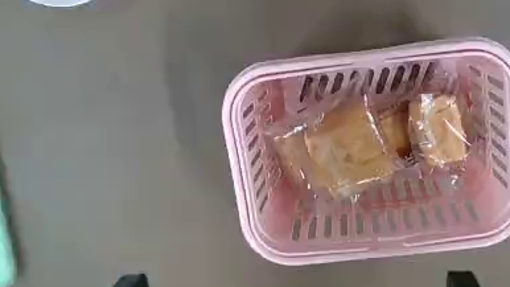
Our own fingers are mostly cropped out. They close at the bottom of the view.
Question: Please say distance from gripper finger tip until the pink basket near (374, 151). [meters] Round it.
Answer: 0.35 m.

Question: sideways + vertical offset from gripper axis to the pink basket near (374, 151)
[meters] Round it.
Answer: 0.05 m right; 0.04 m down.

